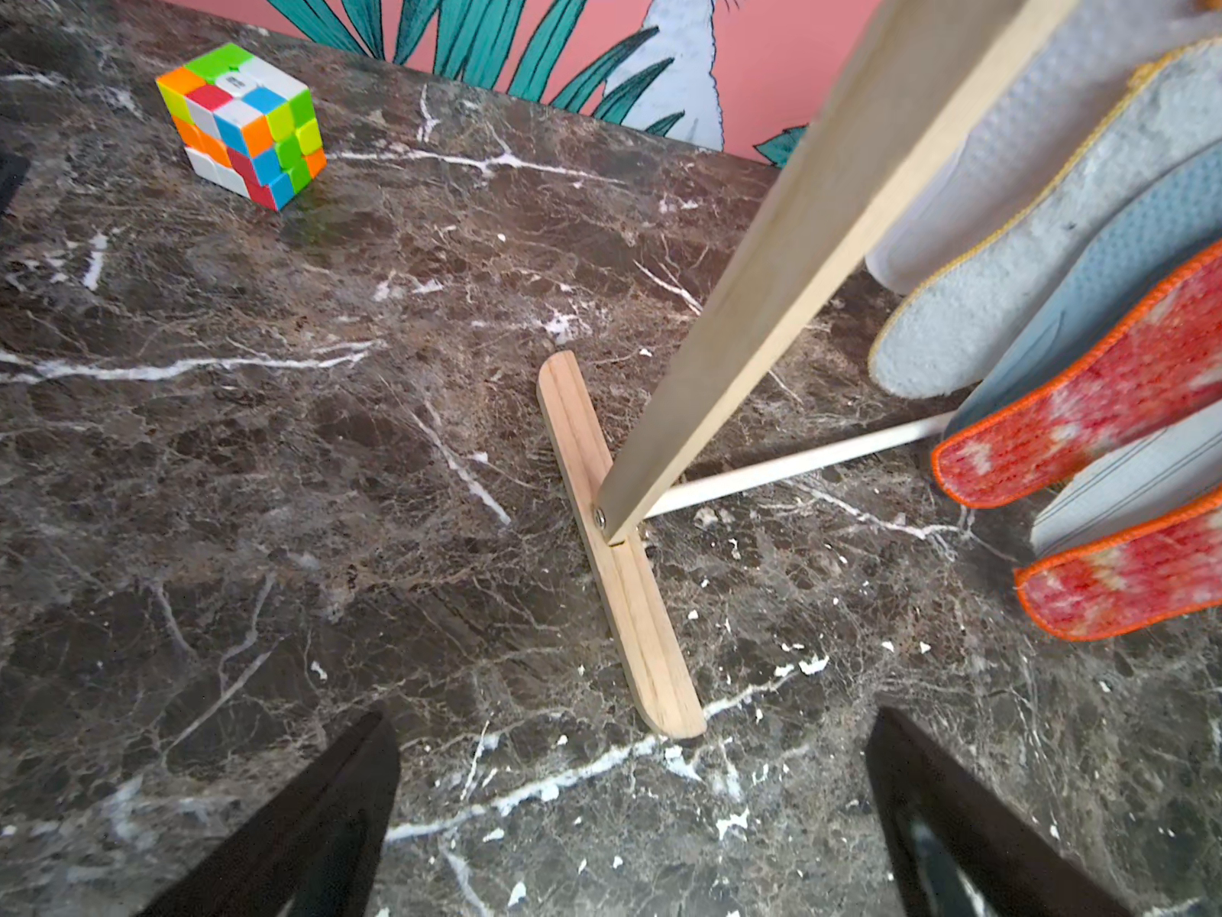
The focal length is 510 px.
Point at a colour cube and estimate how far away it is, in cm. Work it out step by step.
Location: (240, 109)
Endpoints: (187, 154), (311, 102)
Apparent span = √((311 − 187)² + (154 − 102)²) = 134 px
True span ≈ 8.2 cm
Depth = focal length × true span ÷ apparent span = 510 × 8.2 ÷ 134 = 31.2 cm
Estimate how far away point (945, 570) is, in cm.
36.5
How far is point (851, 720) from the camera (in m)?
0.297
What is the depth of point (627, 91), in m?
0.507
